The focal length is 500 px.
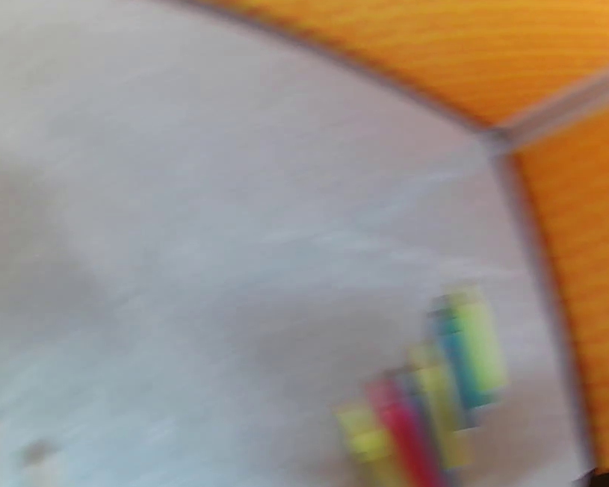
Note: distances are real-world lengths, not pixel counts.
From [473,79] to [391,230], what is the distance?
1.165 ft

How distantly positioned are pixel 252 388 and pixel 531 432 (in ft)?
1.293

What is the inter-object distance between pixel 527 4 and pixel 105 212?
0.553m

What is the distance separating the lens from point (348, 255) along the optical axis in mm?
420

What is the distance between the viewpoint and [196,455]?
0.264 metres

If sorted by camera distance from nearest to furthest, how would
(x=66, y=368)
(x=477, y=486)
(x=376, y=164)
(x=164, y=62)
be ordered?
(x=66, y=368)
(x=164, y=62)
(x=477, y=486)
(x=376, y=164)

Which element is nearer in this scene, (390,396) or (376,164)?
(390,396)

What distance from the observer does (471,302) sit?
0.523 m

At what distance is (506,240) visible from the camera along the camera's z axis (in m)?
0.660

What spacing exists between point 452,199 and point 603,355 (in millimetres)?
397

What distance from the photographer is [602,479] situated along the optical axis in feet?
0.569

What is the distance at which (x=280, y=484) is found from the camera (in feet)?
0.953

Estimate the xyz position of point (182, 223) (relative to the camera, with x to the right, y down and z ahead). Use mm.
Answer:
(-80, -14, 325)

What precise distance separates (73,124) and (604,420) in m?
0.833

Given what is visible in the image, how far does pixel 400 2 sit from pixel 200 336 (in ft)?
1.437

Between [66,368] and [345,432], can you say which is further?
[345,432]

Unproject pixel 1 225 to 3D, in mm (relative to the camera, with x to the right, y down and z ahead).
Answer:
(-169, -16, 241)

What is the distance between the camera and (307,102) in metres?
0.472

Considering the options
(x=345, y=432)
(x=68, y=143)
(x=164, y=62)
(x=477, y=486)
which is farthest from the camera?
(x=477, y=486)

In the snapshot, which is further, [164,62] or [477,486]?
[477,486]

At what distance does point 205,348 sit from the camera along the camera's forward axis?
299 mm

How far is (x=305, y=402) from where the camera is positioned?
1.082ft

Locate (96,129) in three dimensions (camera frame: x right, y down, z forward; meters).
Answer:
(-0.138, -0.080, 0.307)
